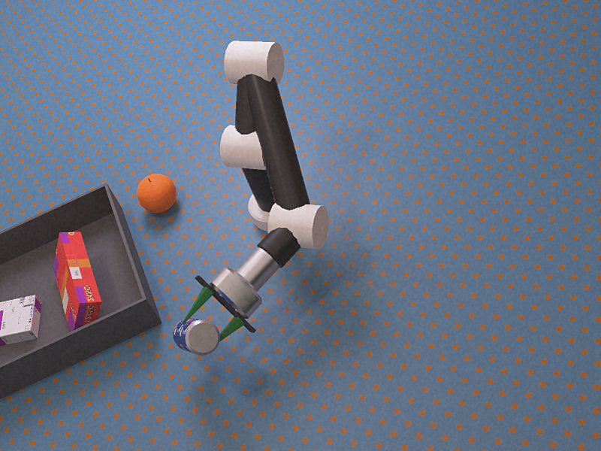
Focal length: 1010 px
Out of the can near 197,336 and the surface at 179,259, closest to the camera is the can near 197,336.
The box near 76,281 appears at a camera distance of 1.7 m.
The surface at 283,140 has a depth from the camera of 1.6 m.
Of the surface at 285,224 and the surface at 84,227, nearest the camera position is the surface at 285,224.
